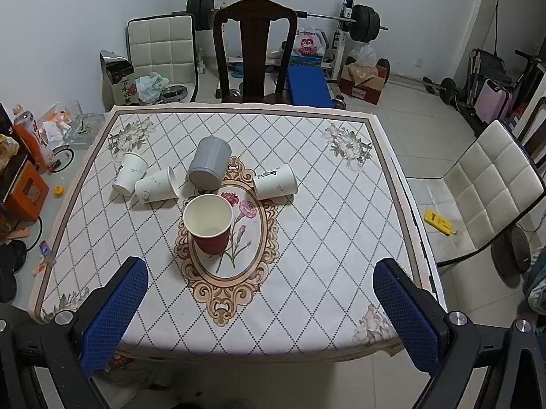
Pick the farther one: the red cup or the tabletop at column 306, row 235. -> tabletop
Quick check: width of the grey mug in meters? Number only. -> 0.079
